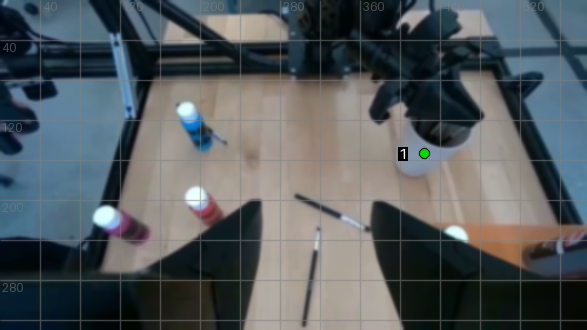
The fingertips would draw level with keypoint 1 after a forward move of 30.4 centimeters.
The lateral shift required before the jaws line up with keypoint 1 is 17.7 centimeters right.
